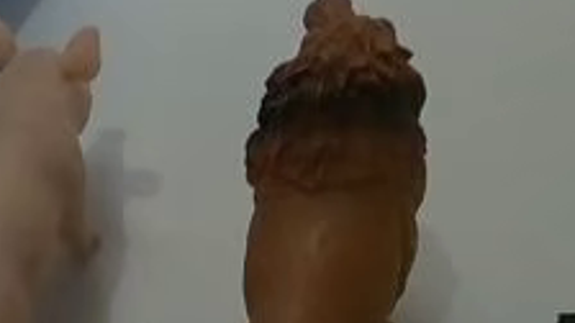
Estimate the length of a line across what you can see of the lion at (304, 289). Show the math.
Actual size ≈ 2.6 cm
Edges: (245, 282), (398, 300)
Size in pixels = √((398 - 245)² + (300 - 282)²) = 154 px
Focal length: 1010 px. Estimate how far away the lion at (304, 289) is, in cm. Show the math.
Distance = focal length · actual size / size in pixels = 1010 · 2.6 / 154 = 17.1 cm
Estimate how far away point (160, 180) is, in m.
0.25
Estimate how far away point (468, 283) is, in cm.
23.0
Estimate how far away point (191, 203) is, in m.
0.25
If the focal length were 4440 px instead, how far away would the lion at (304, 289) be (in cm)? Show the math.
Distance = focal length · actual size / size in pixels = 4440 · 2.6 / 154 = 75.0 cm
